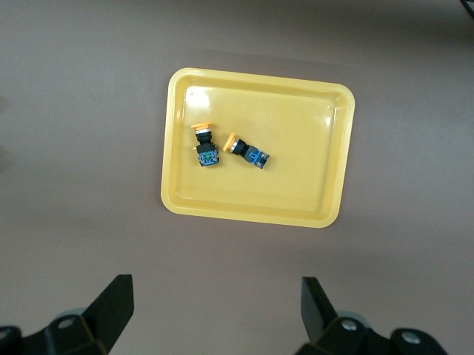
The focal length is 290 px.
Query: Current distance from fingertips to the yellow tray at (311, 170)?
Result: Around 42.7 centimetres to the yellow tray at (311, 170).
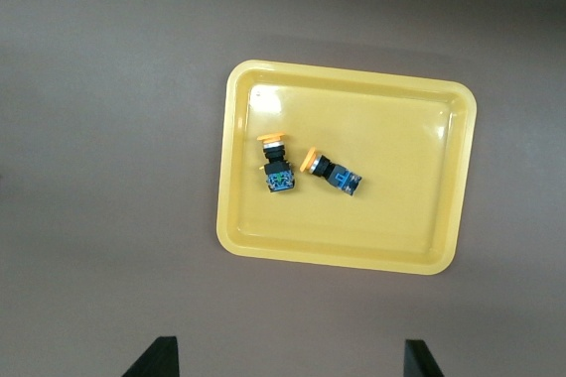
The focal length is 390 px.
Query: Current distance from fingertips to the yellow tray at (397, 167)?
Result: Around 42.3 centimetres to the yellow tray at (397, 167).
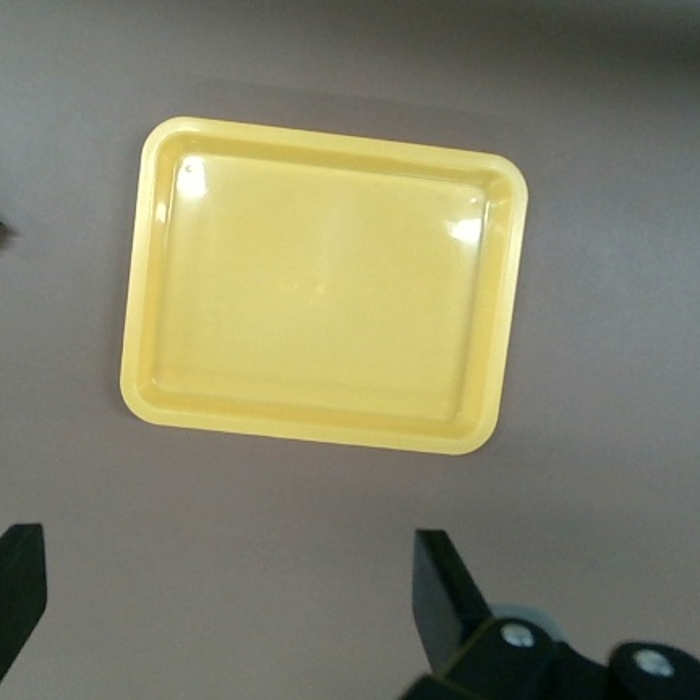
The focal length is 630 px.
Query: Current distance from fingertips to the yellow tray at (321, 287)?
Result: Around 42.0 centimetres to the yellow tray at (321, 287).
